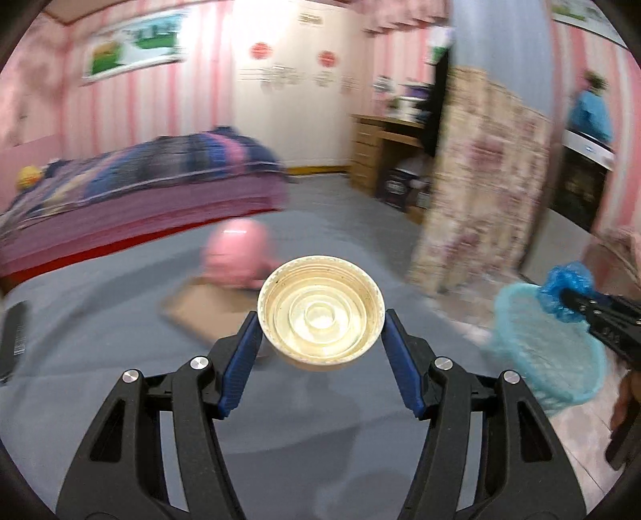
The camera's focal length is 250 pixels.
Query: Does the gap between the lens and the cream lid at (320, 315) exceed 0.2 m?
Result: No
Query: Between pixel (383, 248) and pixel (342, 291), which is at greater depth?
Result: Pixel (383, 248)
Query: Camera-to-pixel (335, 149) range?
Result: 2.71 m
